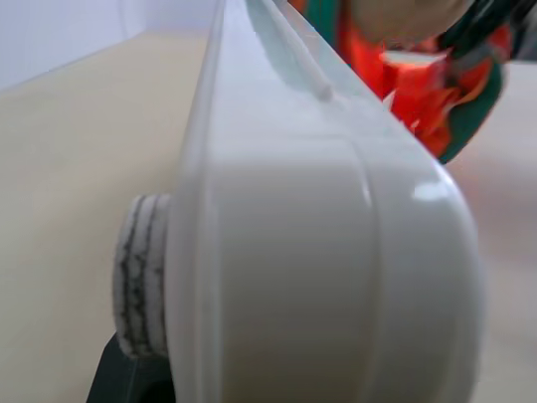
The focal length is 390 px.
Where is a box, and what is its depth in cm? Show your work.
Pixel: (323, 258)
Edges: (166, 238), (476, 238)
Span in pixels = 476 − 166 = 310 px
Physical span ≈ 4.7 cm
Depth = focal length × physical span / span in pixels = 390 × 4.7 / 310 = 5.9 cm
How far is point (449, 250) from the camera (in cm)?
5.5
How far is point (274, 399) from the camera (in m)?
0.061
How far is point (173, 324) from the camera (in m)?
0.061
